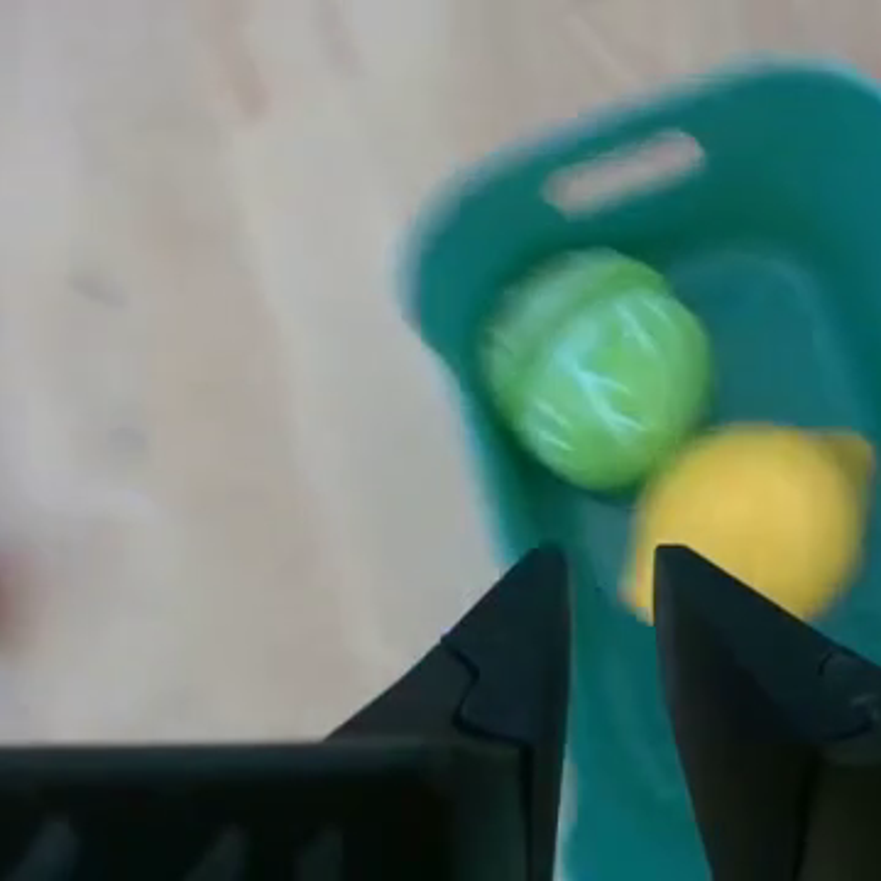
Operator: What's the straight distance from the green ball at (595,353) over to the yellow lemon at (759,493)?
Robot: 4.3 centimeters
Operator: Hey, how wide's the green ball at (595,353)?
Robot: 4.5 centimeters
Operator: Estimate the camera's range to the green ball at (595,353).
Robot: 16.2 centimeters
